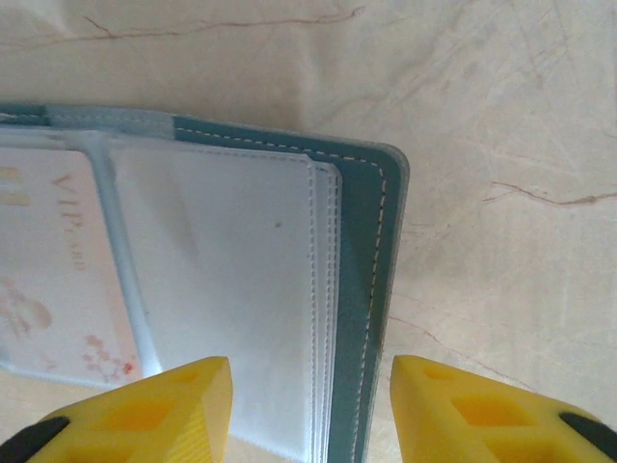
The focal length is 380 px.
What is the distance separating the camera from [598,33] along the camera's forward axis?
0.079 meters

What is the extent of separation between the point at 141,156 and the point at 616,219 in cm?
12.3

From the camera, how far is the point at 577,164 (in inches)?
3.57

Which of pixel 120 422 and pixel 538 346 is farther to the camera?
pixel 538 346

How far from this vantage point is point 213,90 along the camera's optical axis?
0.316 ft

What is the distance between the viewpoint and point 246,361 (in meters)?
0.119

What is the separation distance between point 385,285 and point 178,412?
0.067 metres

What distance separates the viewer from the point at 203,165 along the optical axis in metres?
0.096

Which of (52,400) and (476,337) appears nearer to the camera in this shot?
(476,337)

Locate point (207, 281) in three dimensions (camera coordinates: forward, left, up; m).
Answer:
(0.110, 0.028, -0.014)

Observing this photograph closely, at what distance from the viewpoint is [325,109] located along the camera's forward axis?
9.4cm

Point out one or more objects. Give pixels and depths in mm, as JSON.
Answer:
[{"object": "holder", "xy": [362, 290], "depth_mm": 110}]

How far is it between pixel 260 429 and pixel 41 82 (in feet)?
0.417

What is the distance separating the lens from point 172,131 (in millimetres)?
100

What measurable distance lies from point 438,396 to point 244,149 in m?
0.071

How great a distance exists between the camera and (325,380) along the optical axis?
0.121 meters

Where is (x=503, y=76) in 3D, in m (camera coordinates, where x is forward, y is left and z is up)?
(0.085, -0.045, 0.035)

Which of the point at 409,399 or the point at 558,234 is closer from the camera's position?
the point at 409,399
